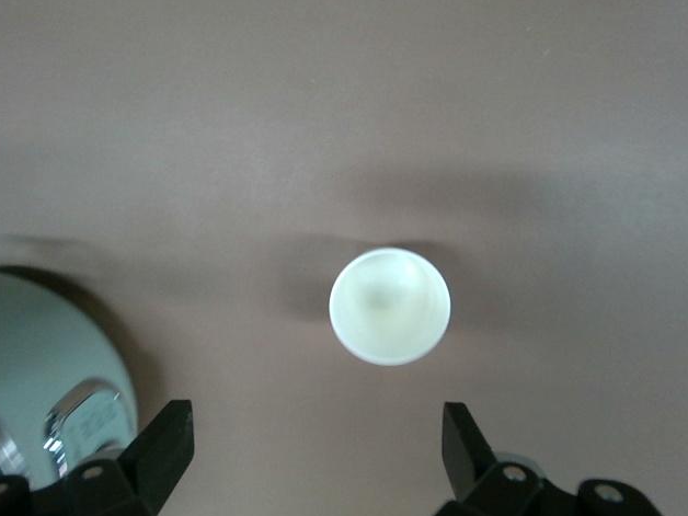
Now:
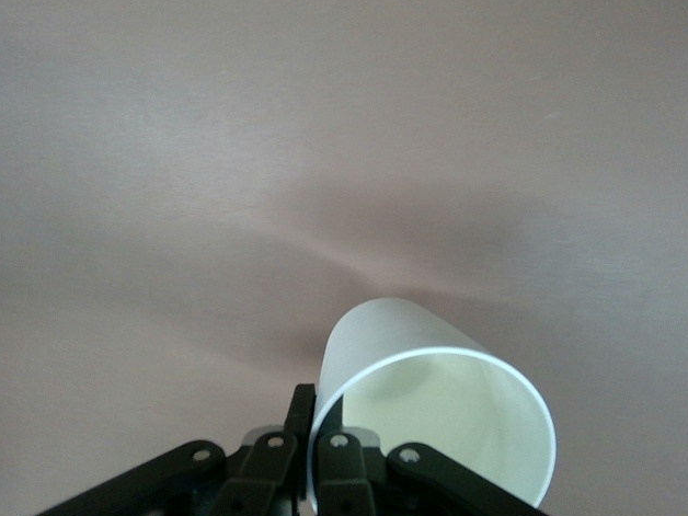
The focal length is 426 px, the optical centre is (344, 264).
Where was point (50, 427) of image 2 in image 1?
[242, 354]
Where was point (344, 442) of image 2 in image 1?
on the gripper
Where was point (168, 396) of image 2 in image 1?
[317, 314]
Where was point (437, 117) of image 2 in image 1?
[464, 75]
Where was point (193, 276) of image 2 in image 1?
[319, 226]
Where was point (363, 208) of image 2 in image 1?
[426, 151]
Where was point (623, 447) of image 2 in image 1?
[656, 283]
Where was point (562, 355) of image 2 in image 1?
[593, 223]
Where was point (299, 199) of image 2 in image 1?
[381, 155]
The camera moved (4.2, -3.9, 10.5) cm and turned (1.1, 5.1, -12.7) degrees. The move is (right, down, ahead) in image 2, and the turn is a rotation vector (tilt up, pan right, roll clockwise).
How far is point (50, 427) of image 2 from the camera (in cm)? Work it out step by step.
In image 1: (242, 354)
Lens distortion: small
With the camera's turn undone = (242, 354) rotated by (-1.1, -5.1, 12.7) degrees = (182, 335)
Parallax in x = 182 - 50 = 132 px
Pixels from centre = 182 - 344 = -162 px
Depth = (focal length × move right - pixels from centre × move ahead) / parallax = (426 × 4.2 - (-162) × 10.5) / 132 = (1789.2 - (-1701)) / 132 = 3490.2 / 132 = 26.4 cm
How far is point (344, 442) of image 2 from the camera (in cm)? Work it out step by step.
In image 1: it moves with the camera, so can't triangulate
Depth ≈ 12.1 cm
